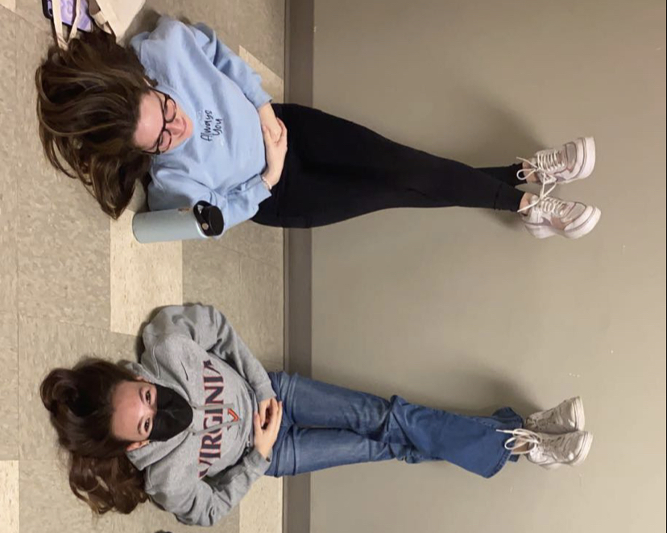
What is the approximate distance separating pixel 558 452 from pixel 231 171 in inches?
39.0

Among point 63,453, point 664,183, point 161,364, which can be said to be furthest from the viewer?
point 664,183

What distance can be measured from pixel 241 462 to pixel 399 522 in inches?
22.5

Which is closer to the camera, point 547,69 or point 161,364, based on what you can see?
point 161,364

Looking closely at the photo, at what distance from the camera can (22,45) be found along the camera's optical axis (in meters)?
1.04

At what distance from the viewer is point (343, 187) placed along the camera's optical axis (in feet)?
4.86

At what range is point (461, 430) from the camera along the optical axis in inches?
60.1

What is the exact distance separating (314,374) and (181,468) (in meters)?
0.67

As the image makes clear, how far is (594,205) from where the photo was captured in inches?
65.5

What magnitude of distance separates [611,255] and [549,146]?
332 millimetres

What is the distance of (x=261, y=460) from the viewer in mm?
1415

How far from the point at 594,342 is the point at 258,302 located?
0.90m

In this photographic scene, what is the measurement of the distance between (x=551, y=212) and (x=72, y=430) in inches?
44.0

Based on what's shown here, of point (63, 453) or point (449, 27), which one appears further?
point (449, 27)

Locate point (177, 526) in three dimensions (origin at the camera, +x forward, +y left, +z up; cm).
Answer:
(136, 33, -56)

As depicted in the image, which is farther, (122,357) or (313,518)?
(313,518)

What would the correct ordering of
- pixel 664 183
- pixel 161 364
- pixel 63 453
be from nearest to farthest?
pixel 63 453 → pixel 161 364 → pixel 664 183

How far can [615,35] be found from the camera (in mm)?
1650

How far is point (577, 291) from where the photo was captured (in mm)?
1677

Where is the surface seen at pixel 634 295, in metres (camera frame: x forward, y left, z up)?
(1.63, -0.77, -0.08)

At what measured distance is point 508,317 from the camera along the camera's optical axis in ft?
5.65

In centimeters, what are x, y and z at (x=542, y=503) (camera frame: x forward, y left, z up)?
(165, -55, -62)

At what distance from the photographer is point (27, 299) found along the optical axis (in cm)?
103
